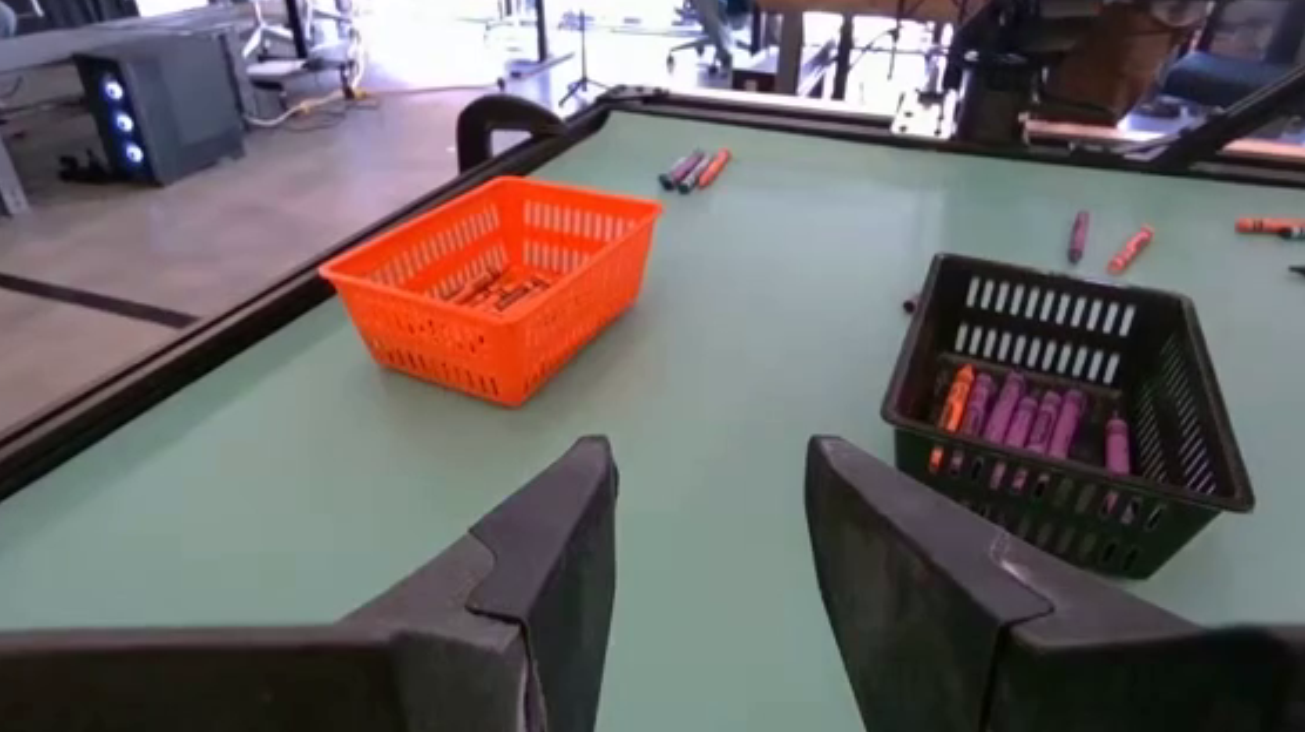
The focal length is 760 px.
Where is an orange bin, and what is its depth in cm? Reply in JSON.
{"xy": [564, 231], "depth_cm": 47.1}
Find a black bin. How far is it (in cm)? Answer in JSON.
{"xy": [1094, 336], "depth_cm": 37.5}
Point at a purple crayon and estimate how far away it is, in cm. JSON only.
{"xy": [1073, 402], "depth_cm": 36.6}
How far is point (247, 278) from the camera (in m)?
2.052
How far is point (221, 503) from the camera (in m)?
0.319
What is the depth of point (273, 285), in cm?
45.6
